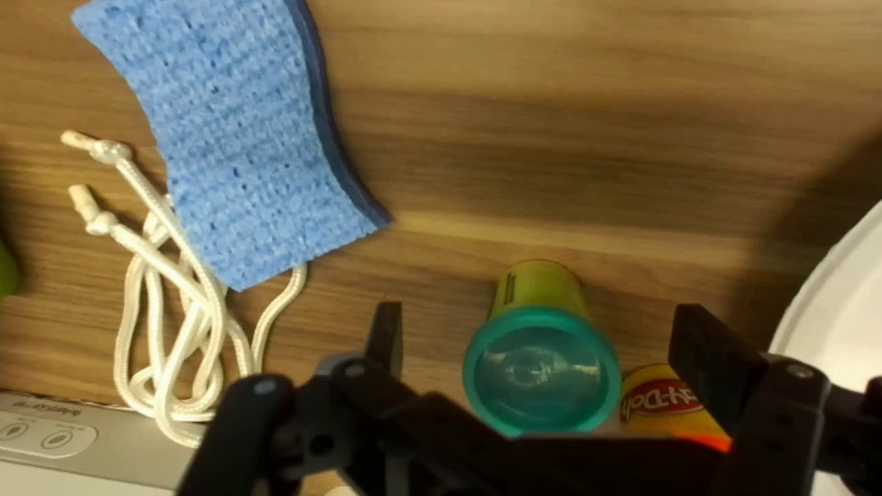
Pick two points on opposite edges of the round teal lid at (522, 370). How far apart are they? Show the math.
Physical size ≈ 4.9 cm
Endpoints: (463, 374), (618, 365)
Apparent size = √((618 - 463)² + (374 - 365)²) = 155 px
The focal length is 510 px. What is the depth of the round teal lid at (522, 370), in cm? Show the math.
Distance = focal length × physical size / apparent size = 510 × 4.9 / 155 = 16.1 cm
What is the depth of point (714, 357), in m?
0.133
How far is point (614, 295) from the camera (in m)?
0.205
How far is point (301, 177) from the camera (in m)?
0.182
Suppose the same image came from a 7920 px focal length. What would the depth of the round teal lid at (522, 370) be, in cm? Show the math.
Distance = focal length × physical size / apparent size = 7920 × 4.9 / 155 = 250.4 cm
